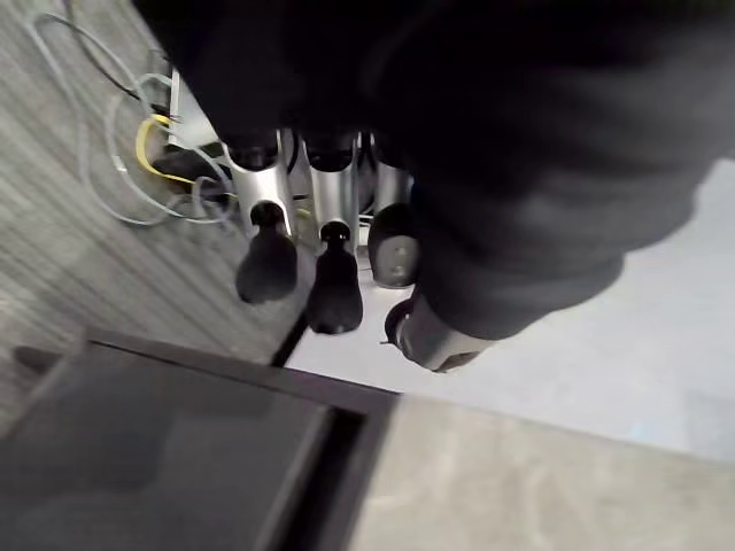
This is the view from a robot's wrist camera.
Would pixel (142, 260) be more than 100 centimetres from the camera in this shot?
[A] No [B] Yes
A
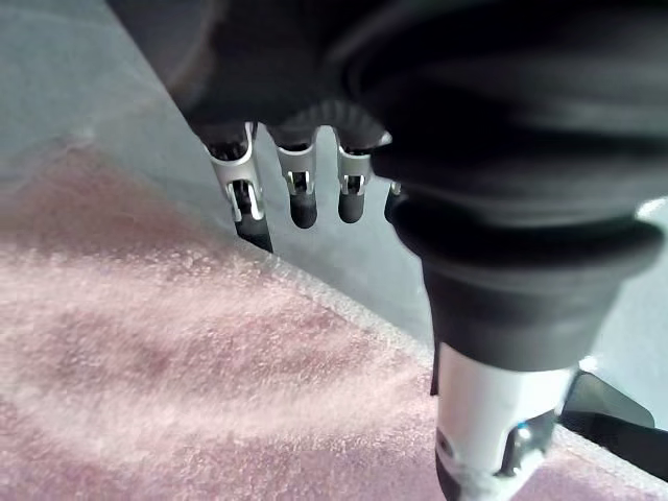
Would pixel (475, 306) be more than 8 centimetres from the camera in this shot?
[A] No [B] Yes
A
